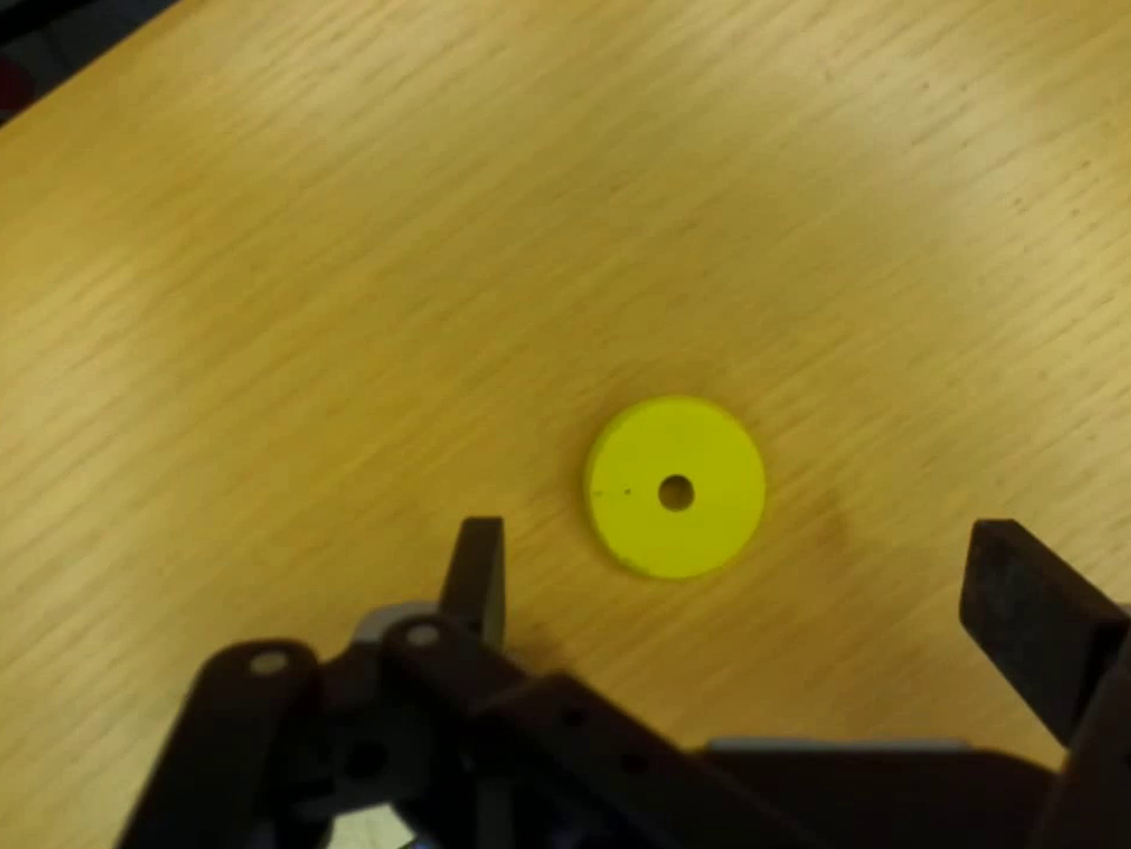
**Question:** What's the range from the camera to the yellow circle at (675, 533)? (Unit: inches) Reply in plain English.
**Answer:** Looking through the camera, the yellow circle at (675, 533) is about 6.9in away.

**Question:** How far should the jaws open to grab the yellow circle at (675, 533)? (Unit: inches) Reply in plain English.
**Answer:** The width of the yellow circle at (675, 533) is 1.4in.

